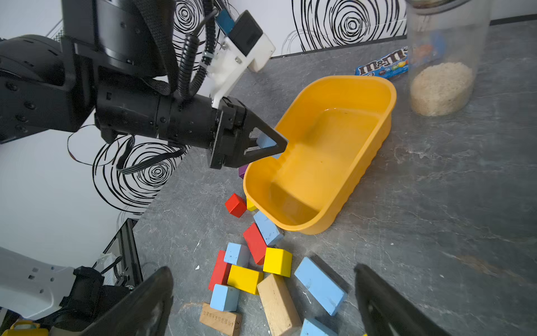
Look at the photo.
In the camera's image, would moving the jar straight to the left head it toward the blue cube @ x=224, y=300?
Answer: yes
Which way would a fan aimed from the blue cube @ x=224, y=300 at the jar push the air, right or left as seen by the camera?
Answer: right
Adding atmospheric haze in post, where far objects fade toward gray, which of the blue cube @ x=224, y=300 or the jar would fade more toward gray?
Answer: the blue cube
